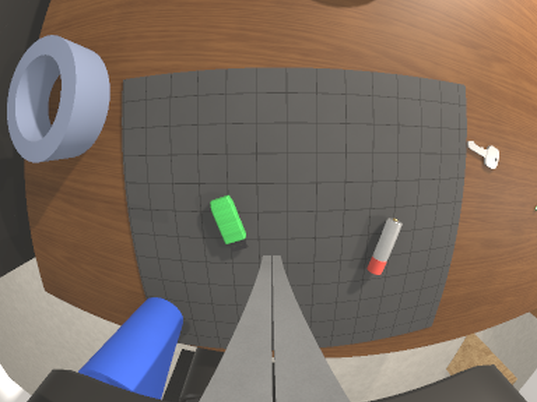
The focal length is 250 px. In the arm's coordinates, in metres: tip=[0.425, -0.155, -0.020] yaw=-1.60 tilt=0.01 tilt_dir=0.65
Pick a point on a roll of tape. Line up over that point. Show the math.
Roll of tape: pixel (76, 101)
Where the gripper would land: (272, 232)
Offset right in the image ≈ -0.149 m
Offset up in the image ≈ 0.110 m
Image right, in the arm's axes = (cos(yaw), sin(yaw)) = (cos(-1.60), sin(-1.60)) = (-0.029, -1.000)
Image up, in the arm's axes = (-sin(yaw), cos(yaw)) = (1.000, -0.029)
Move = offset right × image right + offset up × image up = -0.149 × (-0.029, -1.000) + 0.110 × (1.000, -0.029) = (0.114, 0.146) m
Goal = tip + move = (0.425, -0.155) + (0.114, 0.146) = (0.539, -0.009) m
Distance to move = √(0.114² + 0.146²) = 0.185 m
Already lined up (within 0.02 m)? 0.185 ≥ 0.02, so no
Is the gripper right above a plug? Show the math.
Plug: pixel (228, 222)
Where the gripper would land: (272, 232)
Offset right in the image ≈ -0.034 m
Offset up in the image ≈ 0.012 m
Image right, in the arm's axes = (cos(yaw), sin(yaw)) = (cos(-1.60), sin(-1.60)) = (-0.029, -1.000)
Image up, in the arm's axes = (-sin(yaw), cos(yaw)) = (1.000, -0.029)
Move = offset right × image right + offset up × image up = -0.034 × (-0.029, -1.000) + 0.012 × (1.000, -0.029) = (0.013, 0.034) m
Goal = tip + move = (0.425, -0.155) + (0.013, 0.034) = (0.438, -0.121) m
Distance to move = √(0.013² + 0.034²) = 0.036 m
Lined up (within 0.02 m)? 0.036 ≥ 0.02, so no
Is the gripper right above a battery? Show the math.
Battery: pixel (385, 246)
Where the gripper would land: (272, 232)
Offset right in the image ≈ 0.095 m
Offset up in the image ≈ -0.011 m
Image right, in the arm's axes = (cos(yaw), sin(yaw)) = (cos(-1.60), sin(-1.60)) = (-0.029, -1.000)
Image up, in the arm's axes = (-sin(yaw), cos(yaw)) = (1.000, -0.029)
Move = offset right × image right + offset up × image up = 0.095 × (-0.029, -1.000) + (-0.011) × (1.000, -0.029) = (-0.014, -0.095) m
Goal = tip + move = (0.425, -0.155) + (-0.014, -0.095) = (0.411, -0.250) m
Distance to move = √((-0.014)² + (-0.095)²) = 0.096 m
Lined up (within 0.02 m)? 0.096 ≥ 0.02, so no
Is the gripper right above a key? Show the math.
Key: pixel (485, 154)
Where the gripper would land: (272, 232)
Offset right in the image ≈ 0.218 m
Offset up in the image ≈ 0.068 m
Image right, in the arm's axes = (cos(yaw), sin(yaw)) = (cos(-1.60), sin(-1.60)) = (-0.029, -1.000)
Image up, in the arm's axes = (-sin(yaw), cos(yaw)) = (1.000, -0.029)
Move = offset right × image right + offset up × image up = 0.218 × (-0.029, -1.000) + 0.068 × (1.000, -0.029) = (0.062, -0.220) m
Goal = tip + move = (0.425, -0.155) + (0.062, -0.220) = (0.487, -0.375) m
Distance to move = √(0.062² + (-0.220)²) = 0.229 m
Lined up (within 0.02 m)? 0.229 ≥ 0.02, so no
